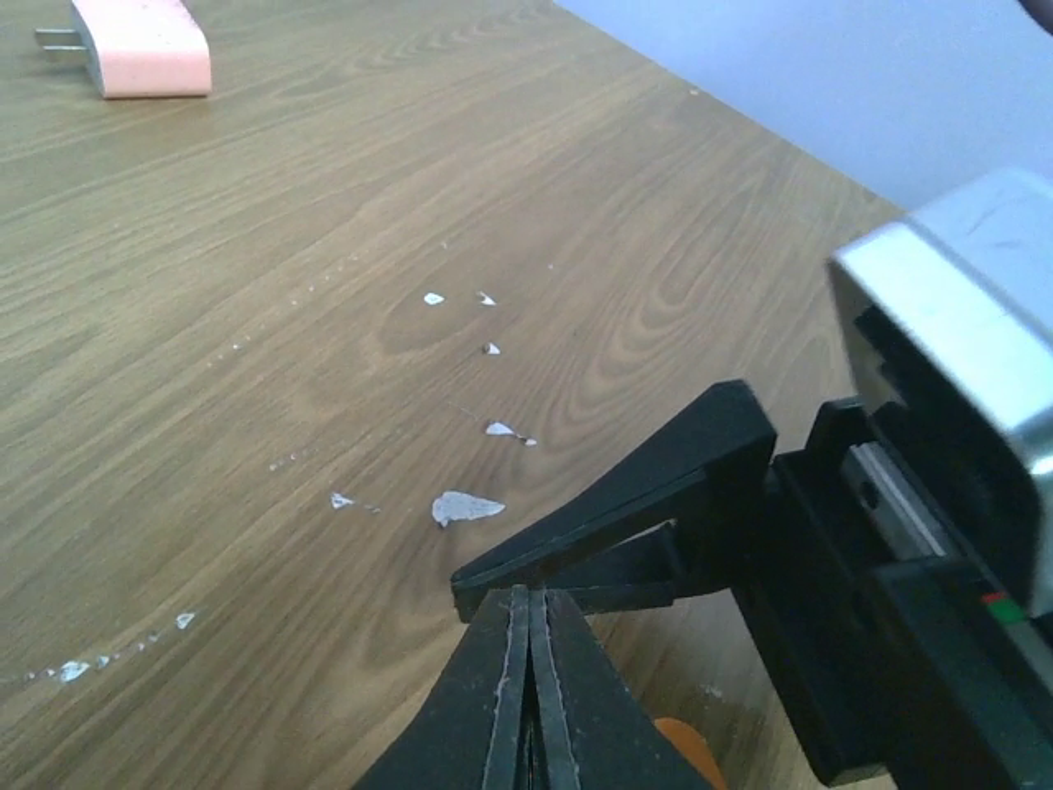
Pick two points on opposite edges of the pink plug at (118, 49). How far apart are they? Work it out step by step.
Physical span: about 7.0 cm
Edge pixels: (45, 49), (208, 49)
Span in the image = 208 - 45 = 163 px
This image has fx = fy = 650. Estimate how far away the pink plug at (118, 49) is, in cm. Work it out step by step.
Distance from the camera = focal length * physical span / span in the image = 650 * 7.0 / 163 = 27.9 cm
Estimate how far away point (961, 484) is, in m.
0.08
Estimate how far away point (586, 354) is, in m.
0.26
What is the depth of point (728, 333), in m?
0.30
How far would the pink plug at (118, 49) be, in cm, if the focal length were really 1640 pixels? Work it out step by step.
Distance from the camera = focal length * physical span / span in the image = 1640 * 7.0 / 163 = 70.4 cm
